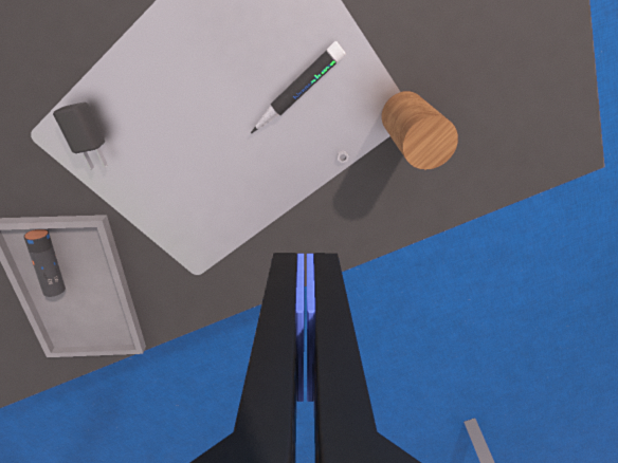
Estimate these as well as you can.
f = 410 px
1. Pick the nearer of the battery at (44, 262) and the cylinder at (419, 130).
the cylinder
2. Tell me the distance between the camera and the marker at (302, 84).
337 millimeters
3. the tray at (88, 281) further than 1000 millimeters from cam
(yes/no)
no
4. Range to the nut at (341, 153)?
378 millimeters
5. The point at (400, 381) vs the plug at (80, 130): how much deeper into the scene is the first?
1445 millimeters
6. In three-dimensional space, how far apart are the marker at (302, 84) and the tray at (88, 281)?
309 millimeters
